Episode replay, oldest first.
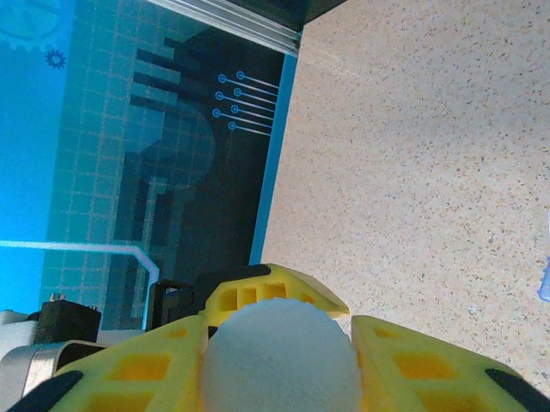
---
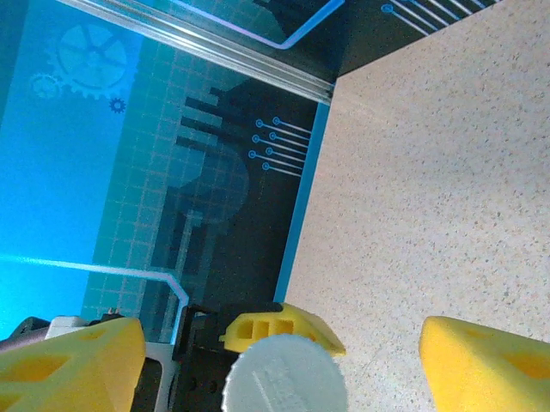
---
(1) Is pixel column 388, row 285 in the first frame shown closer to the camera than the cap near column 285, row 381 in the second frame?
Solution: No.
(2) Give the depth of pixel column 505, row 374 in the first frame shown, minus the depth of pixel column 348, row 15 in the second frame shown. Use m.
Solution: -0.463 meters.
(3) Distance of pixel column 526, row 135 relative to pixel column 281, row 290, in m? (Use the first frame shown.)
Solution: 0.296 meters.
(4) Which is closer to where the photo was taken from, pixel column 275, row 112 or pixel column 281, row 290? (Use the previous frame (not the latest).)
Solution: Pixel column 281, row 290.
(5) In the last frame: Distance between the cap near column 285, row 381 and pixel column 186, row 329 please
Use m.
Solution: 0.113 meters.
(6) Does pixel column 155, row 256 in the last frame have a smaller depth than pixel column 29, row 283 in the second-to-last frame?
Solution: No.
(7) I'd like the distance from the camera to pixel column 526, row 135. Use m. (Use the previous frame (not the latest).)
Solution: 0.309 meters.
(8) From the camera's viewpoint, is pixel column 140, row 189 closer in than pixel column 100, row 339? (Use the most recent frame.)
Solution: No.
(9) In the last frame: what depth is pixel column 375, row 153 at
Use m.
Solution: 0.575 meters.
